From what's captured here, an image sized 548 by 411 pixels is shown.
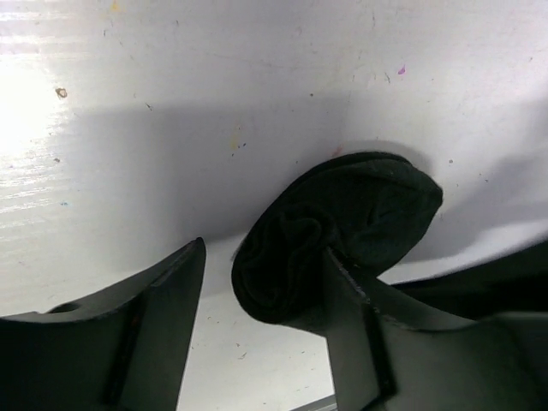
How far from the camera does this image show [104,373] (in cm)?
6.8

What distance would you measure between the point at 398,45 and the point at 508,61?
2.51 inches

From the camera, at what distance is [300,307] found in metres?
0.158

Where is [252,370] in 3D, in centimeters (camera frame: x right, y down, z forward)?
(-1.4, 11.0, 23.2)

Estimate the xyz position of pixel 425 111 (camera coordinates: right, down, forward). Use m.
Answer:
(0.070, -0.044, 0.156)

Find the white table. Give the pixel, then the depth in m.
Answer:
(257,77), 0.119 m

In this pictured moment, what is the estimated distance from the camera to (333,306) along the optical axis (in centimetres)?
11.3

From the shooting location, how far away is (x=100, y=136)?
112 mm

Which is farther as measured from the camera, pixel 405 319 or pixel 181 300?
pixel 181 300

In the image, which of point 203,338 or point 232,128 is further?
point 203,338

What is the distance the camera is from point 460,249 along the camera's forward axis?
23.8 centimetres

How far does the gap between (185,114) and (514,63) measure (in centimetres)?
15.2

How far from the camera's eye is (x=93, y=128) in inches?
4.33

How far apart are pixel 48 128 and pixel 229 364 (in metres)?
0.173

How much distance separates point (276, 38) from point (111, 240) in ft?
0.323

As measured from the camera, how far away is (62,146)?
11.0 centimetres

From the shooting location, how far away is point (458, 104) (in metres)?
0.160

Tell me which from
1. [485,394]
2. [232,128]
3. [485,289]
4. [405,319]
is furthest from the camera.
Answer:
[485,289]
